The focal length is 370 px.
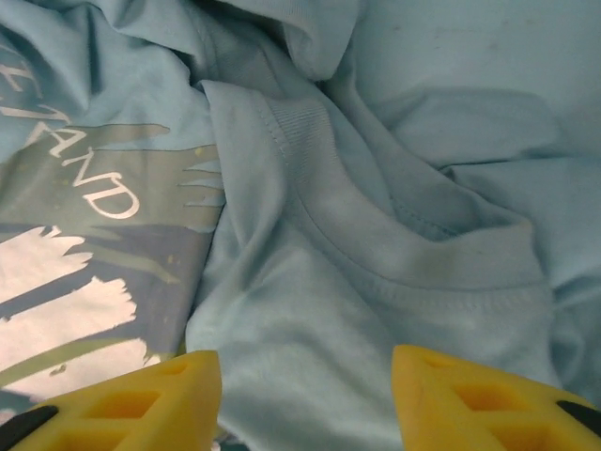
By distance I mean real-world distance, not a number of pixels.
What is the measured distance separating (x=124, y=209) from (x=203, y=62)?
5.9 centimetres

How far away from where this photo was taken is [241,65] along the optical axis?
13.0cm

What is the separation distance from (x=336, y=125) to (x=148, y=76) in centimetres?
6.3

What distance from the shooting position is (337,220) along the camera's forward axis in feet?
0.368

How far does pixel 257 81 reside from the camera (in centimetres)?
13.1

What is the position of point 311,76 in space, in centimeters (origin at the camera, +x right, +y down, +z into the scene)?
(0.3, -5.2, 12.6)

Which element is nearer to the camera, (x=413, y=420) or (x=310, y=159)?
(x=413, y=420)

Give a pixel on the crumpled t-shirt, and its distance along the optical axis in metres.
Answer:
(310,283), 0.107 metres

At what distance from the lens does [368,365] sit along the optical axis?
0.101 metres

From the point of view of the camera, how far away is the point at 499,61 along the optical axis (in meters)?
0.121

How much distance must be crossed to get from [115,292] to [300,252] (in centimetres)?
7.6

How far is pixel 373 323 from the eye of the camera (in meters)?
0.103

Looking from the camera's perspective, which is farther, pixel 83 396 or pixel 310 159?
pixel 310 159

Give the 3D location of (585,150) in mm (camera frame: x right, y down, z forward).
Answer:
(91, -24, 116)

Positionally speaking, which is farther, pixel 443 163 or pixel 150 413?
pixel 443 163

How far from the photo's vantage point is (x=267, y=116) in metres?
0.113

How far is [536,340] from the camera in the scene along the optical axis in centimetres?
9.8

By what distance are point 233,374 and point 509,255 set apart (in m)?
0.089
